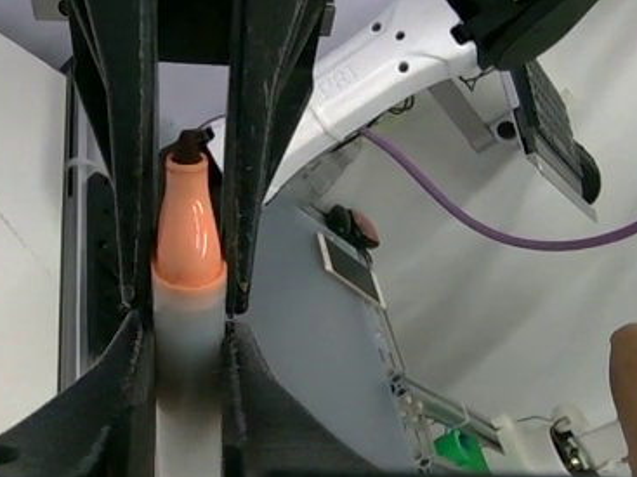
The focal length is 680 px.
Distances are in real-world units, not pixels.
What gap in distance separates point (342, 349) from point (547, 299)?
85.8 cm

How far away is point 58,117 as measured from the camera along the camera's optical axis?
64.5 centimetres

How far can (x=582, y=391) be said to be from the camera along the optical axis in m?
1.957

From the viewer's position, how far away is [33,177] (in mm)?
563

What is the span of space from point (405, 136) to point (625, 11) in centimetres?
33.7

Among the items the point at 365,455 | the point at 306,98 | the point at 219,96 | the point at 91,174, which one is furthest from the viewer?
the point at 219,96

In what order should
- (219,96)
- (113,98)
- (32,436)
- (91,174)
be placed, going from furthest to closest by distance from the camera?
(219,96)
(91,174)
(113,98)
(32,436)

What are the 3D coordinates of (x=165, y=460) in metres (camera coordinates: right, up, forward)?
(-0.031, -0.046, 0.135)

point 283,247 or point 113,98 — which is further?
point 283,247

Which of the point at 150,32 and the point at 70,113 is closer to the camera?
the point at 150,32

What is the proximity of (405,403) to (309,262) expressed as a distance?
22.3 cm

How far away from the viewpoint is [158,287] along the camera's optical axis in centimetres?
12.0

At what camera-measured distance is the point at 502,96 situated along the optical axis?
906 millimetres

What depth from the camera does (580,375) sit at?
1883 mm

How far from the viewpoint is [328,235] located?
3.396 feet

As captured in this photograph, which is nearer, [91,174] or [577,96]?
[91,174]

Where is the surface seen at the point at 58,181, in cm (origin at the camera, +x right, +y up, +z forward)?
(-23.5, 5.2, 58.9)

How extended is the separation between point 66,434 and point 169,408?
0.053m

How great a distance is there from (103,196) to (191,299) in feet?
1.698

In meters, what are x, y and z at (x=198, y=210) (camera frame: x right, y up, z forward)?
(-0.021, 0.005, 0.119)

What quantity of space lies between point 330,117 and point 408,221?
781mm

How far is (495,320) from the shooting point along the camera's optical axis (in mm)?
1599

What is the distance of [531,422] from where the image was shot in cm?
109.1
